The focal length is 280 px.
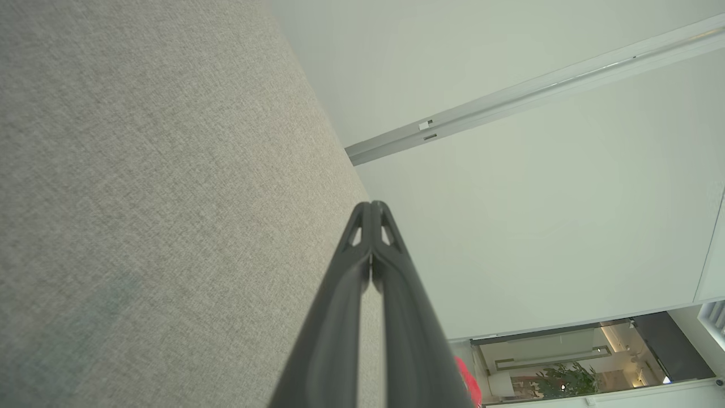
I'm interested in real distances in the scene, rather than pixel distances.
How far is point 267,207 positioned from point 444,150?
0.64 metres

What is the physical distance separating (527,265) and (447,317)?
1.307 ft

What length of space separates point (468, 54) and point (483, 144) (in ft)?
0.77

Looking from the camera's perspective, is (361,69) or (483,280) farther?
(483,280)

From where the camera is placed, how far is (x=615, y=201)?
0.78 metres

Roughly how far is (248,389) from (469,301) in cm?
107.9

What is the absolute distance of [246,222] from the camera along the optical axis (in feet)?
0.65

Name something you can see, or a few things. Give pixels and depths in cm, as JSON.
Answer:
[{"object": "pale wall", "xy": [538, 226], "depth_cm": 85.8}]

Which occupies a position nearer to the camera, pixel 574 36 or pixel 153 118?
pixel 153 118

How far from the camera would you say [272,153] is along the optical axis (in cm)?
24.7

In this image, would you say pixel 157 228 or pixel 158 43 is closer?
pixel 157 228

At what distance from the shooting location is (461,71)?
646mm

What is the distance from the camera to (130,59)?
0.15m

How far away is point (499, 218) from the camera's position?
0.86 m

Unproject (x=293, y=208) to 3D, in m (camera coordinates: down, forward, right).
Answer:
(0.015, 0.253, -0.066)

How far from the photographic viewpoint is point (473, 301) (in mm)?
1080

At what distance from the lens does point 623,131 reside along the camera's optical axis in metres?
0.66

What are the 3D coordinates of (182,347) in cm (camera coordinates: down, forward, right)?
(8.2, 13.9, -9.6)
